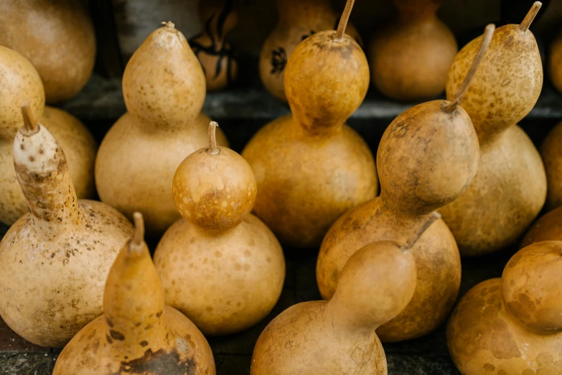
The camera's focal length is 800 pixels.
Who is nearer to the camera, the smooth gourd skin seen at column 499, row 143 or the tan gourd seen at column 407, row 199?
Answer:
The tan gourd is nearer.
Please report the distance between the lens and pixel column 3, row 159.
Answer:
The camera is 32.8 in from pixel column 3, row 159.
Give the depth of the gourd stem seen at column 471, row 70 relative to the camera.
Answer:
The gourd stem seen at column 471, row 70 sits about 24.5 in away.
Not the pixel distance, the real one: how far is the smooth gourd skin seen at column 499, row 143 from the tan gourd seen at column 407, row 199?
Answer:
7.3 in or so.
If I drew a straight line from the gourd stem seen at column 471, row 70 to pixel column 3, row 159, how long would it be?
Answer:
It's about 19.3 in.
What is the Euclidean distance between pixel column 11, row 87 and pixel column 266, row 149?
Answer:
Best guess: 10.7 in.
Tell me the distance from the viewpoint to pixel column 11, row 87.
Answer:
30.8 in or so.
